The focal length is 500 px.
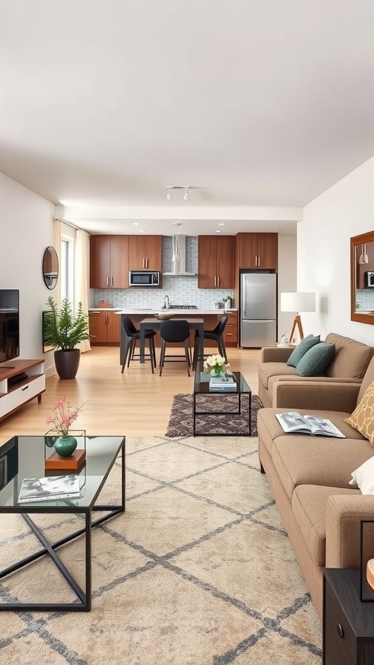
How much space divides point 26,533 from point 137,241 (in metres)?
8.90

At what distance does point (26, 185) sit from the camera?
608 centimetres

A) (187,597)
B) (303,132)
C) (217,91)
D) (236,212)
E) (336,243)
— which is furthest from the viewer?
(236,212)

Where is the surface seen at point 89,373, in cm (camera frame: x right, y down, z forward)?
(-148, 61, 759)

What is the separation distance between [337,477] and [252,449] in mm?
1778

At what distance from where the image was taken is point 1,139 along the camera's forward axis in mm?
4258

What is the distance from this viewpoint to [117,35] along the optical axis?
2.50 m

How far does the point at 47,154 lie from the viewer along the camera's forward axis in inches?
186

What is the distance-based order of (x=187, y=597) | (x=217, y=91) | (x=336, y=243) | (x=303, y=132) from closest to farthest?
(x=187, y=597) → (x=217, y=91) → (x=303, y=132) → (x=336, y=243)

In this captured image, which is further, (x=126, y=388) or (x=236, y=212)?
(x=236, y=212)

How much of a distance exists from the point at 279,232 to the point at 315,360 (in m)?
6.24

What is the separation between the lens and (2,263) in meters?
5.46

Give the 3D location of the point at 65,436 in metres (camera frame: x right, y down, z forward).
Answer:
(-0.59, 0.50, 2.41)

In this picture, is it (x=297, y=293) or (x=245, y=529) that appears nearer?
(x=245, y=529)

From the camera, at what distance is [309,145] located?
436 centimetres

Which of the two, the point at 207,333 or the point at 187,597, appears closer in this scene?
the point at 187,597

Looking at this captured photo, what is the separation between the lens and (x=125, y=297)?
1134 centimetres

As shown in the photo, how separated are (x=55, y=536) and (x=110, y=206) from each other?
581 centimetres

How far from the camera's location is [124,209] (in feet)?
25.0

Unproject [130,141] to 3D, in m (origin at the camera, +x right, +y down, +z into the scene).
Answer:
(-0.48, -1.63, 4.28)

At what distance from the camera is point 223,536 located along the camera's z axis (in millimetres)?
2510

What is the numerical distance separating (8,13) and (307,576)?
276 cm

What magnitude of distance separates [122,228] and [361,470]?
8486mm
